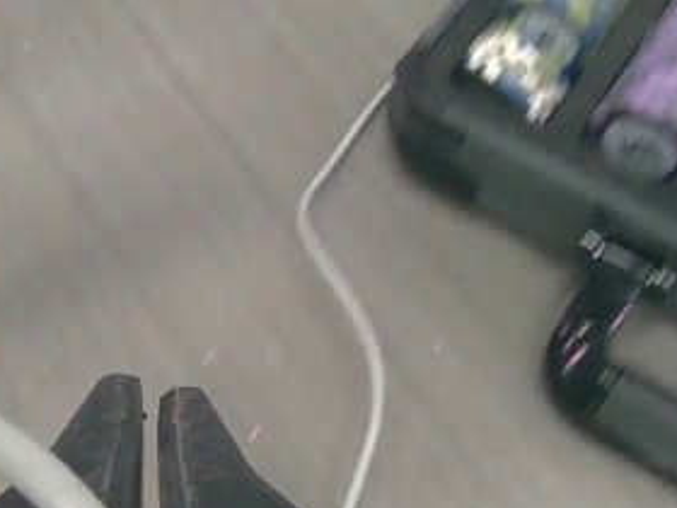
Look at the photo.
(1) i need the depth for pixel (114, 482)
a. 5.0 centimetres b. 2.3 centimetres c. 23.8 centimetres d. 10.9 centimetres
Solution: d
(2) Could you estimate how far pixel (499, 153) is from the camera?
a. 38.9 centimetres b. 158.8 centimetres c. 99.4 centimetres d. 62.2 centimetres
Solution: a
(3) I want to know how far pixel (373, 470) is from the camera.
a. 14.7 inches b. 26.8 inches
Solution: a
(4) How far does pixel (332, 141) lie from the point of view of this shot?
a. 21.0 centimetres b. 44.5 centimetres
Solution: b
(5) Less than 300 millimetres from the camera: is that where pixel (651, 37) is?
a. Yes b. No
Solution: b
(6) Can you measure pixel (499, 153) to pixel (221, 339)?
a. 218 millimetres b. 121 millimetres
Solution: b
